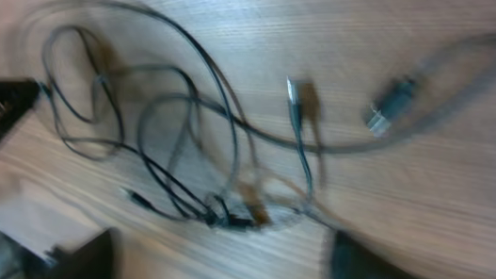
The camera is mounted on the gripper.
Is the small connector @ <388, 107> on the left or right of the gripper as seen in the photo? right
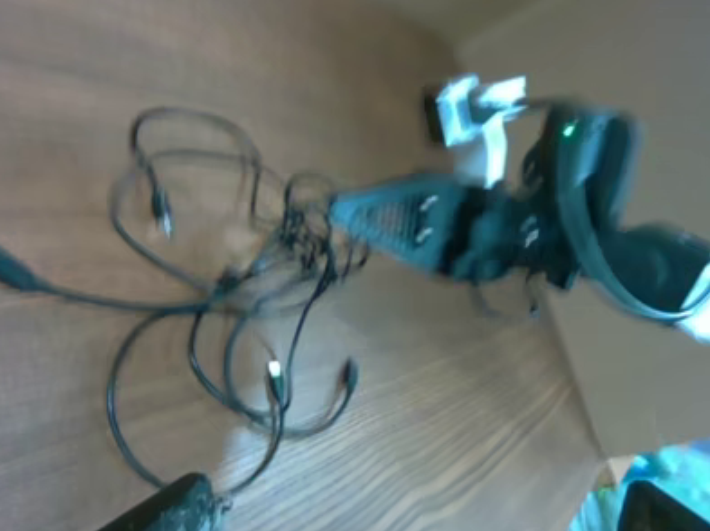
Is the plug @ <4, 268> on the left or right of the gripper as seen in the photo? left
